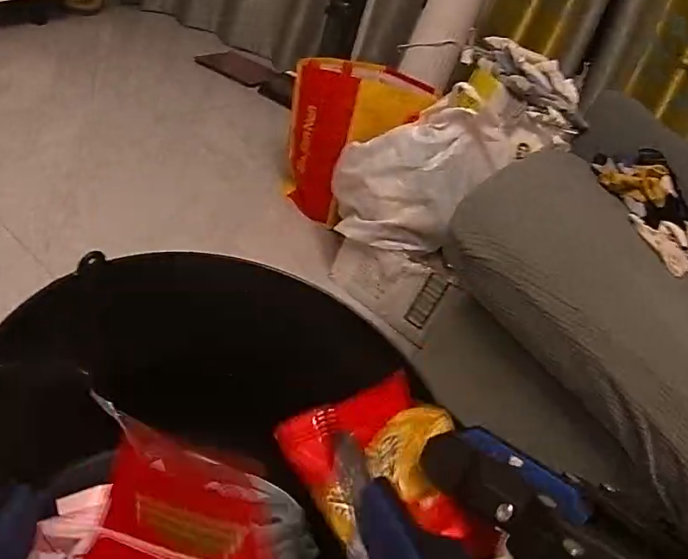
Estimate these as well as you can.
From the camera, how far is point [542, 372]? Roughly is fine. Don't use digits. Six hundred thirty-one millimetres
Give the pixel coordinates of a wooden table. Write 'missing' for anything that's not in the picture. missing
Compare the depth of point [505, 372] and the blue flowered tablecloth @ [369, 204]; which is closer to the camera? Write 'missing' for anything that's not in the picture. missing
Estimate how far from the lens the black bin @ [181, 330] is. Roughly is fine. Don't use digits. Write 'missing' for anything that's not in the picture. Two hundred seventy-five millimetres
